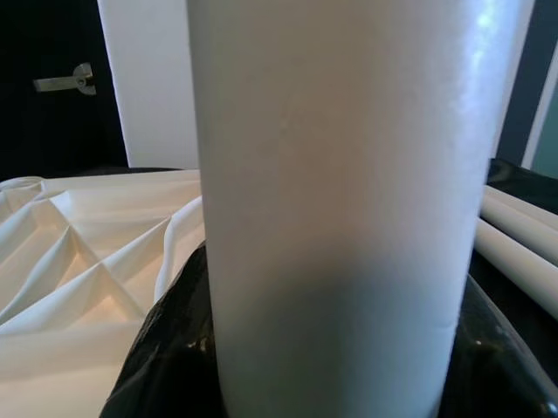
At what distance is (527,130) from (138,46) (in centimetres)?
81.5

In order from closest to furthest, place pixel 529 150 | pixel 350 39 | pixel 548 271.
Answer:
pixel 350 39 < pixel 548 271 < pixel 529 150

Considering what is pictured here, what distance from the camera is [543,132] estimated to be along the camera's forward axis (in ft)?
2.597

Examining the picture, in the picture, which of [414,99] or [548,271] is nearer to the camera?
[414,99]

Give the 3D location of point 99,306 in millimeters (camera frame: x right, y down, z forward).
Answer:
(-114, 62, 223)

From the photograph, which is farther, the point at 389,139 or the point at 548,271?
the point at 548,271

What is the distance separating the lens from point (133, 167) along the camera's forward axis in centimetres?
67.3

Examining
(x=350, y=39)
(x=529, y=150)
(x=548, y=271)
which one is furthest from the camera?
(x=529, y=150)

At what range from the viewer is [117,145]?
0.659m

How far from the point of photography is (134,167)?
67.2 centimetres

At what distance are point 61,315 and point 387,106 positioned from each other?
23.9 cm

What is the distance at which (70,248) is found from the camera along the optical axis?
0.286 m

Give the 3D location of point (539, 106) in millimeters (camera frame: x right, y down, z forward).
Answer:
(562, -221, 756)

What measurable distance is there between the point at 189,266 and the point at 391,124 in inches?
1.86

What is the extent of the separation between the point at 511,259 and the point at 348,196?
265 mm

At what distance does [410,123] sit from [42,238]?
0.351 metres

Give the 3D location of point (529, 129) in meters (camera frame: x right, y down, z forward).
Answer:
(0.552, -0.175, 0.772)

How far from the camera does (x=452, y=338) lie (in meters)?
0.059

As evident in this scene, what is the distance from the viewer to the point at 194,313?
6.2 centimetres

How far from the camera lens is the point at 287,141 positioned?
0.052 meters

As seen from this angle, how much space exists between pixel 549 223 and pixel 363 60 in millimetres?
390

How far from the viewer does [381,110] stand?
0.161 feet

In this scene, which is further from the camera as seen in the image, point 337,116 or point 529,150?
point 529,150
